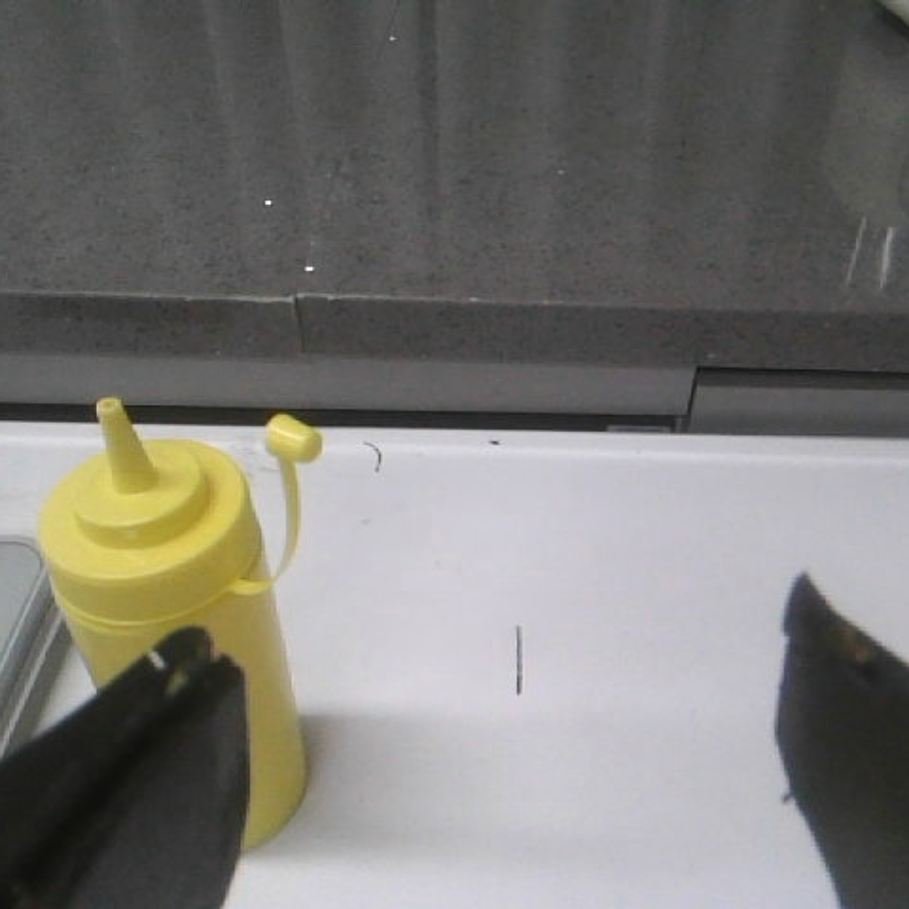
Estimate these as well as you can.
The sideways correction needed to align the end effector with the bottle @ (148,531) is 9.8 centimeters left.
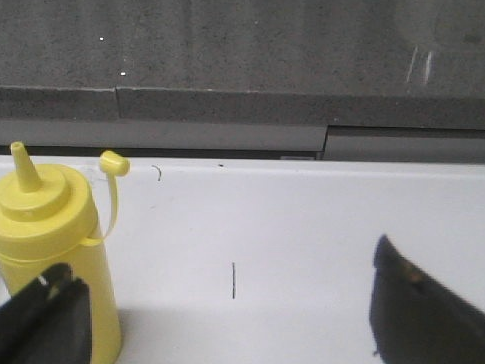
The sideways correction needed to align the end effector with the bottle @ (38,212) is 9.8 centimeters left.
